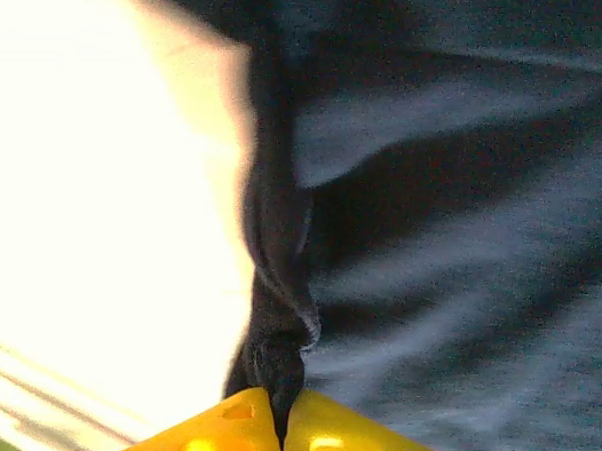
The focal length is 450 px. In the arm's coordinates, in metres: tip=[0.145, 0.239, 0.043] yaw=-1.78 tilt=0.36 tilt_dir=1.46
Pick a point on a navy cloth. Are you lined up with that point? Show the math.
Navy cloth: at (277, 356)
Spot straight below the gripper: (304, 364)
Gap right in the picture ≈ -0.007 m
Gap up in the picture ≈ 0.001 m
Picture right, in the arm's axes = (cos(yaw), sin(yaw)) = (cos(-1.78), sin(-1.78)) = (-0.208, -0.978)
Picture up, in the arm's axes = (-sin(yaw), cos(yaw)) = (0.978, -0.208)
Move = gap right × picture right + gap up × picture up = -0.007 × (-0.208, -0.978) + 0.001 × (0.978, -0.208) = (0.002, 0.007) m
Target = tip + move = (0.145, 0.239) + (0.002, 0.007) = (0.147, 0.246) m
Length of the move = √(0.002² + 0.007²) = 0.007 m
Lined up (within 0.02 m)? 0.007 < 0.02, so yes
